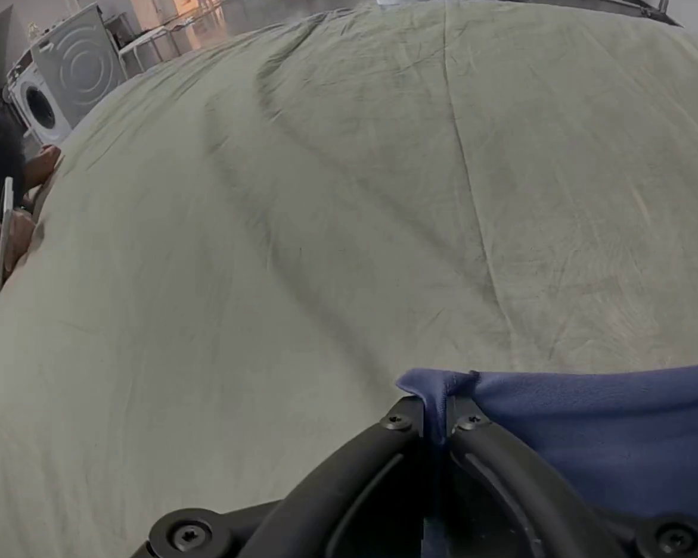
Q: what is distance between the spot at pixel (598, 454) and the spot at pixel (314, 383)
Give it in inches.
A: That's roughly 4.9 inches.
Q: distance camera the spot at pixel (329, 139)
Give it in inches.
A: It's about 10.0 inches away.
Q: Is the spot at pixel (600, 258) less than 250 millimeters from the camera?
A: Yes
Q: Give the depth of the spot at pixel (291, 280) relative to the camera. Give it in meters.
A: Its depth is about 0.188 meters.
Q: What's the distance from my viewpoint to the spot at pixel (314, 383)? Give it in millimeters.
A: Estimated at 153 millimeters.
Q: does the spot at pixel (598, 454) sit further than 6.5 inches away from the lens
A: No
